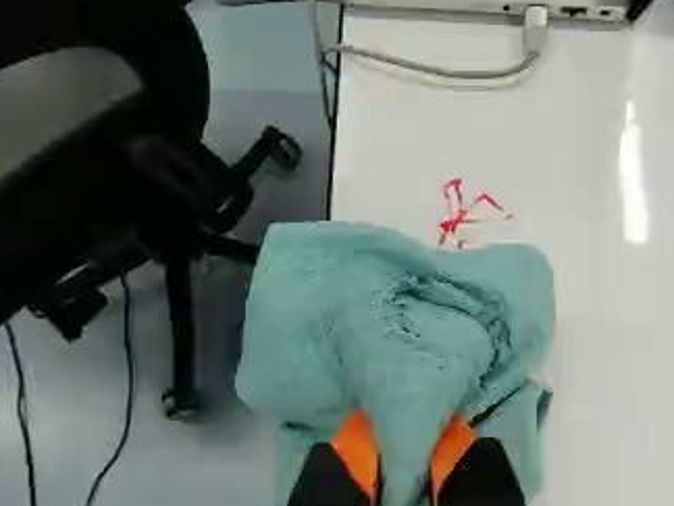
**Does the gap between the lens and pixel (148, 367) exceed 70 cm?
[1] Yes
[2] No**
1

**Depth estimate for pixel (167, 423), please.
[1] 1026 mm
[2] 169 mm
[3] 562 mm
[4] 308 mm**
1

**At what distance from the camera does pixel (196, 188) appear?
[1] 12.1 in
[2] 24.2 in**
2

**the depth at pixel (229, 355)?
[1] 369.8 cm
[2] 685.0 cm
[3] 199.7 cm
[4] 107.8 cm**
4

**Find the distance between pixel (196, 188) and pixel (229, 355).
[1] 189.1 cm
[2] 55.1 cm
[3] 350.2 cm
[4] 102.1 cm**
2

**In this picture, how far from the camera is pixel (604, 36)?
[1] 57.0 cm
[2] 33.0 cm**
2

